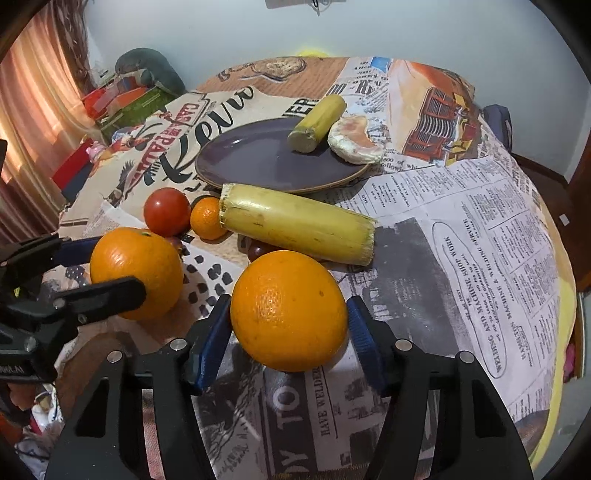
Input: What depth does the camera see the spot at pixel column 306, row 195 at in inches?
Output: 7.9
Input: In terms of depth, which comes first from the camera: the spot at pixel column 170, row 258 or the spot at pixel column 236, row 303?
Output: spot at pixel column 236, row 303
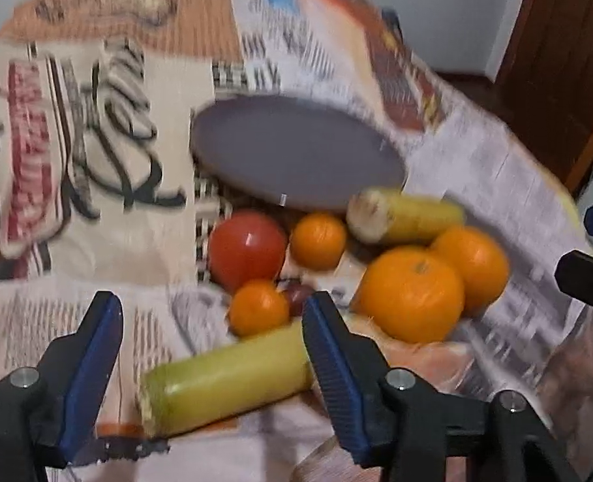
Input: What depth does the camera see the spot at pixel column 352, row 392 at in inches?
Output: 3.1
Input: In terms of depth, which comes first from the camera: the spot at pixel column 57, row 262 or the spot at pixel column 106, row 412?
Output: spot at pixel column 106, row 412
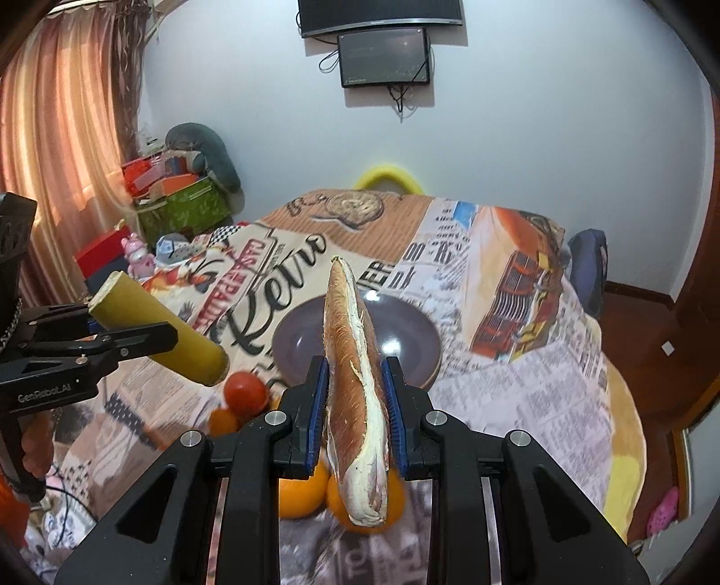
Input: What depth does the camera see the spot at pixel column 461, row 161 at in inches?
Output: 43.6
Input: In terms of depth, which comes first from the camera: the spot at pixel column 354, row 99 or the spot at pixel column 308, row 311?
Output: spot at pixel column 308, row 311
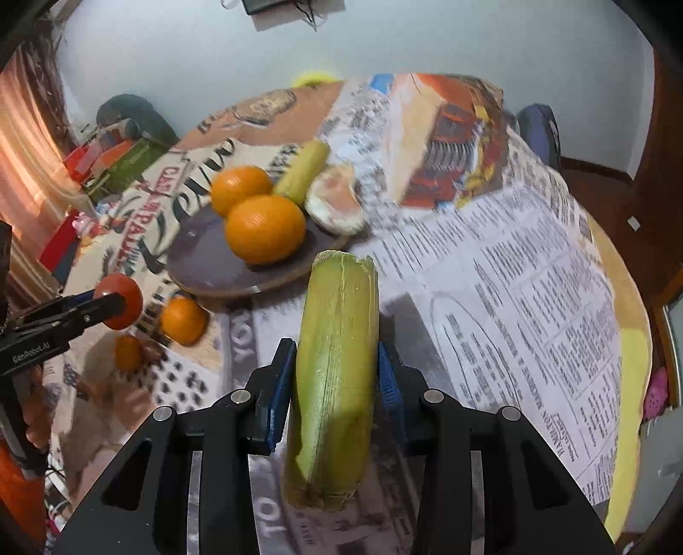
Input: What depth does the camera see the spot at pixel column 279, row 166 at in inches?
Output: 13.3
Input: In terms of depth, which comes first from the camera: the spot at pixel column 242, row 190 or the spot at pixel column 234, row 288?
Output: spot at pixel column 234, row 288
